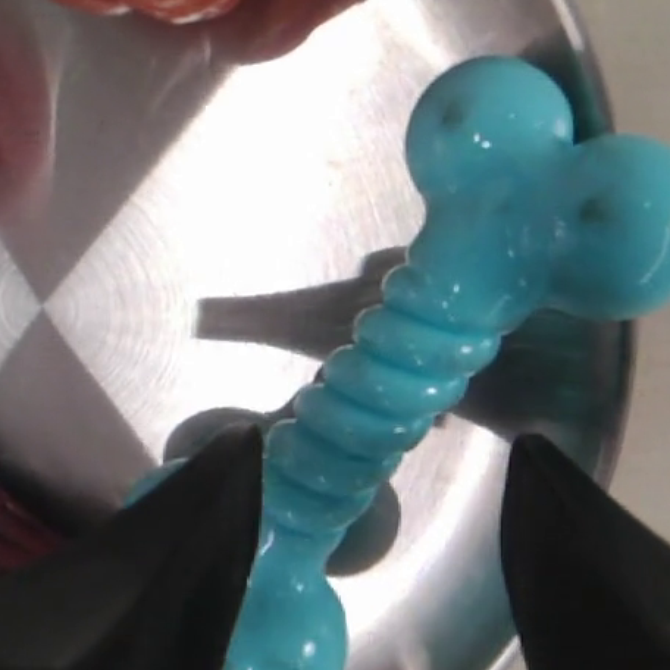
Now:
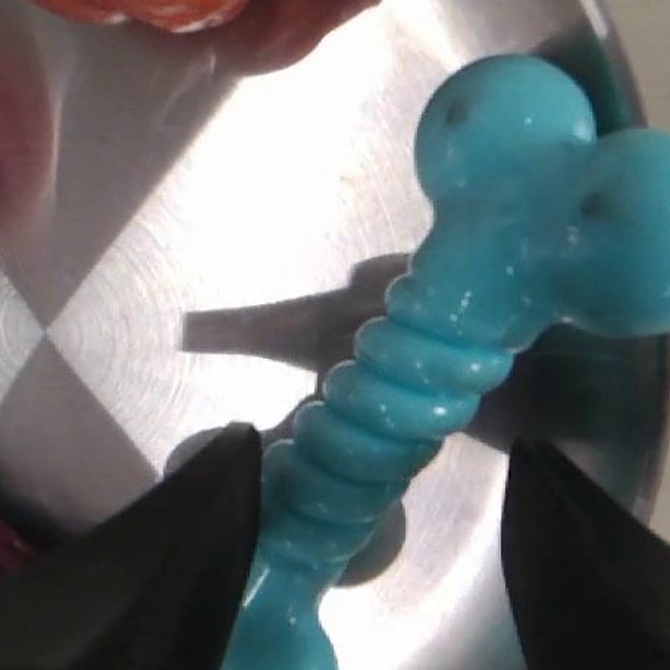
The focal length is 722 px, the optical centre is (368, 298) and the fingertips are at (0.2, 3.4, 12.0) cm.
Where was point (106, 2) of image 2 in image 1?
out of view
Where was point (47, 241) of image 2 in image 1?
[46, 219]
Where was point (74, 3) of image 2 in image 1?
out of view
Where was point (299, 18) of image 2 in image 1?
[291, 11]
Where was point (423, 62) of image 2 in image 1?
[407, 54]
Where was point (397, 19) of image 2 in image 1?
[383, 14]
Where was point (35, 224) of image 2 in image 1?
[35, 202]
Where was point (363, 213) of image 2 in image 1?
[349, 194]
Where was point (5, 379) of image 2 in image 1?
[1, 350]
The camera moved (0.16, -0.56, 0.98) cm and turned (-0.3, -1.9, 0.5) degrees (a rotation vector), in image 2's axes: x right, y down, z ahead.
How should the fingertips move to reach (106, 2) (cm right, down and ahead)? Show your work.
In image 1: out of view, so can't triangulate
Depth: about 11.5 cm
Right of the camera = (x - centre x) * depth / focal length = (106 - 368) * 11.5 / 722 = -4.2 cm
Down from the camera = (y - centre y) * depth / focal length = (2 - 298) * 11.5 / 722 = -4.7 cm
From the fingertips = (right, down, depth) - fingertips = (-4.2, -4.7, 11.5) - (0.2, 3.4, 12.0) = (-4.4, -8.1, -0.5) cm
Is that point where the fingertips would close? no
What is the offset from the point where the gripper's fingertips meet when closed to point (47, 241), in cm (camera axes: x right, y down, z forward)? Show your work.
In image 1: (46, 219)
Lens distortion: small
Corrected for the turn = (46, 219) rotated by (0.3, 1.9, -0.5) degrees = (73, 219)
Parallax in x = 73 - 47 = 26 px
Pixels from centre = 73 - 368 = -295 px
Depth = (focal length * move right - pixels from centre * move ahead) / parallax = (722 * 0.16 - (-295) * 0.98) / 26 = (115.52 - (-289.1)) / 26 = 404.62 / 26 = 15.6 cm
Right of the camera = (x - centre x) * depth / focal length = (47 - 368) * 15.6 / 722 = -6.9 cm
Down from the camera = (y - centre y) * depth / focal length = (241 - 298) * 15.6 / 722 = -1.2 cm
From the fingertips = (right, down, depth) - fingertips = (-6.9, -1.2, 15.6) - (0.2, 3.4, 12.0) = (-7.1, -4.6, 3.6) cm
Is that point where the fingertips would close? no
